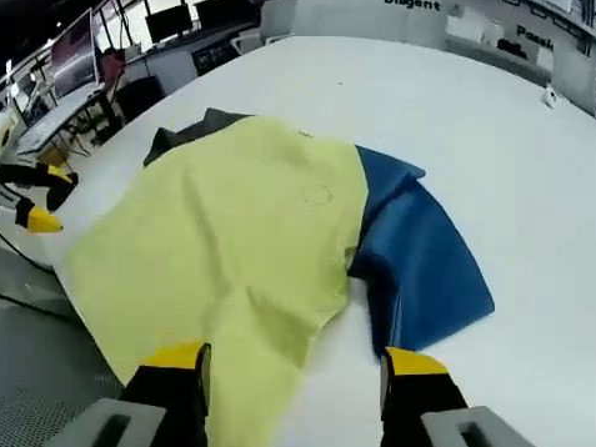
Measured from the camera, the closer of point [90, 170] and the blue garment at [419, 260] is the blue garment at [419, 260].
The estimated depth of point [330, 326] from the camera is 19cm.
The depth of point [105, 256] is 27cm.
A straight line from point [330, 326] to the blue garment at [419, 260] would be 10cm long.
From the viewpoint of this photo, point [316, 31] is 98cm away.
Seen from the camera, point [385, 297] lies at a depth of 18cm.
From the lens, point [326, 396] is about 16cm away.
Point [143, 289] appears at a camera distance of 23cm.
